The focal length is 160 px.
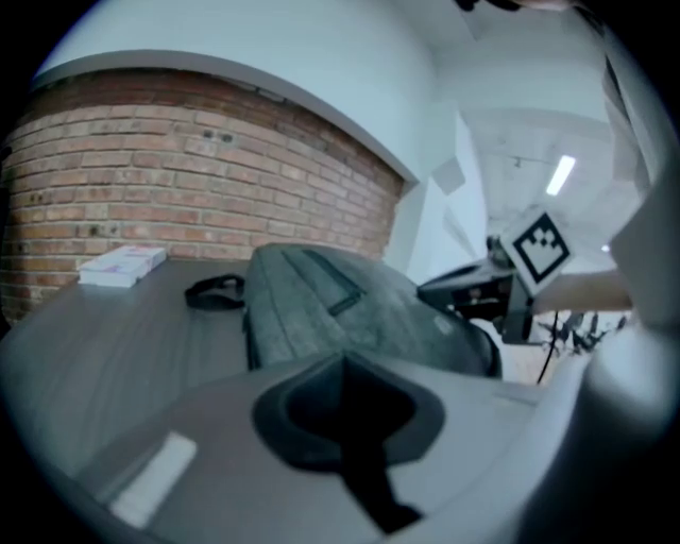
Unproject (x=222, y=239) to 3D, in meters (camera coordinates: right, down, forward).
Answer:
(-0.428, -0.120, 0.498)

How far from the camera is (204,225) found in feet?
1.456

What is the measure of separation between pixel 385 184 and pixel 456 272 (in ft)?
2.985

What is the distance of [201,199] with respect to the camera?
41.1 cm

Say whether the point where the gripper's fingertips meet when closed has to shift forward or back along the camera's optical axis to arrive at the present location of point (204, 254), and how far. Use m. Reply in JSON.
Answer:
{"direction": "forward", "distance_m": 0.359}

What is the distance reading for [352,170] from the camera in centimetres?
74.4

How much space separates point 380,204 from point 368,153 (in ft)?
1.033

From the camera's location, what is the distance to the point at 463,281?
167mm

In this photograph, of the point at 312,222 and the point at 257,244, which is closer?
the point at 257,244

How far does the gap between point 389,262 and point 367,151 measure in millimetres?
730

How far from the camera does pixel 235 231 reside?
0.518 metres

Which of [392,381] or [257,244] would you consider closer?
[392,381]

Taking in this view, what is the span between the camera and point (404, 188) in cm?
101.1

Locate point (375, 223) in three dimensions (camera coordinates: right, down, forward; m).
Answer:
(0.221, -0.308, 0.967)

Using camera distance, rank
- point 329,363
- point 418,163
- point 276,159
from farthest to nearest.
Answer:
point 418,163 > point 276,159 > point 329,363

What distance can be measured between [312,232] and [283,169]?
0.298 m

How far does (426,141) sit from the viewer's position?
2.737 ft

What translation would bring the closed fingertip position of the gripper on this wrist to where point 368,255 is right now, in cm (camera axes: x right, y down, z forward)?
(17.0, -16.3, 90.0)

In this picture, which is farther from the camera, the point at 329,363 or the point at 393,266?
the point at 393,266

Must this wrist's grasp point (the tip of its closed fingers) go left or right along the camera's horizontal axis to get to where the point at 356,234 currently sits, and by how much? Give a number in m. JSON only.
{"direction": "right", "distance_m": 0.084}

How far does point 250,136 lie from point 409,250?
3.382ft

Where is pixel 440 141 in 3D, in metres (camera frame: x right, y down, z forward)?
(0.657, -0.861, 0.772)

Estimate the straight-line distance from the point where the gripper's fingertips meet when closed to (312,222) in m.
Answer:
0.675

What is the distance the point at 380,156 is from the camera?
75.2 centimetres

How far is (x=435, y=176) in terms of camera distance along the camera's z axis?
903mm

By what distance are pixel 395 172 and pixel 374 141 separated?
1.222ft

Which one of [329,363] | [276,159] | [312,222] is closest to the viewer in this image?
[329,363]
